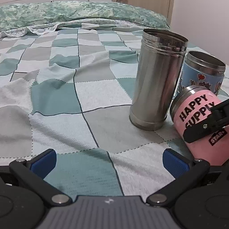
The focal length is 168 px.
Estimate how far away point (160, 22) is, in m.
1.043
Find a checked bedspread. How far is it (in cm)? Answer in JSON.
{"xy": [43, 93], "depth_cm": 30.3}
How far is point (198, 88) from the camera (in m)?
0.218
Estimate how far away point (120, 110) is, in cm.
30.0
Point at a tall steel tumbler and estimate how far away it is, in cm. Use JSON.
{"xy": [158, 82], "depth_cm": 21.6}
